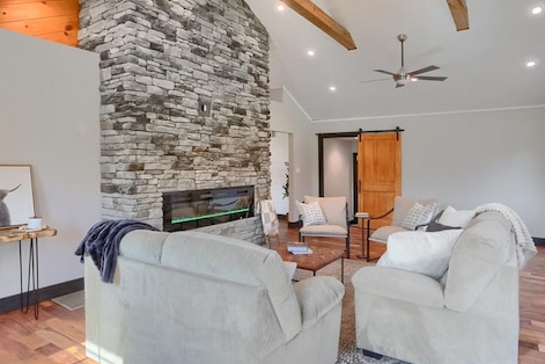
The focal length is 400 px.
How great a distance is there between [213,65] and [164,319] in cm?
392

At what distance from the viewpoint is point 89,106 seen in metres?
4.23

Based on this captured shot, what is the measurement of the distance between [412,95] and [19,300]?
6.77 metres

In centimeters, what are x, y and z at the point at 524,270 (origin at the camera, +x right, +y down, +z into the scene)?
(328, 114, 544)

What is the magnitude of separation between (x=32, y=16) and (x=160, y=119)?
1.78 m

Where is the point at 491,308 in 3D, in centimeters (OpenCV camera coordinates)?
(129, 74, 247)

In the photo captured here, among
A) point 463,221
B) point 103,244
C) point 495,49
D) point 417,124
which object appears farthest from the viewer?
point 417,124

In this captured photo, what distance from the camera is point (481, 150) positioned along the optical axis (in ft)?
24.6

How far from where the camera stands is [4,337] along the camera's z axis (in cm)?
311

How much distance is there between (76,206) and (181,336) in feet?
8.60

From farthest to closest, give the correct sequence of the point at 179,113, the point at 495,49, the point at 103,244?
the point at 495,49
the point at 179,113
the point at 103,244

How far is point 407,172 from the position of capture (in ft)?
26.9

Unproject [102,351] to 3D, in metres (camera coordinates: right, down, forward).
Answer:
(-1.13, 1.12, 2.64)

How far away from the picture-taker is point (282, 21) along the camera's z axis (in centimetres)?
616

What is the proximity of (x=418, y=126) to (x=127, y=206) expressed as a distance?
604cm

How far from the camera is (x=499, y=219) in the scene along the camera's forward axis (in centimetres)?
319

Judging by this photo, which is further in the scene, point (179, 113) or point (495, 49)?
point (495, 49)

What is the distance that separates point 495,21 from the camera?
5.28 metres

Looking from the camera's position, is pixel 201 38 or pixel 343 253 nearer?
pixel 343 253

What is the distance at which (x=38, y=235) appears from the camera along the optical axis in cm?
337

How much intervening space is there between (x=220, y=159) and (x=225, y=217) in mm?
835

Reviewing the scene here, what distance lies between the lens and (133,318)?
7.82 ft

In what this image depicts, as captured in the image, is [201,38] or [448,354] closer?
[448,354]
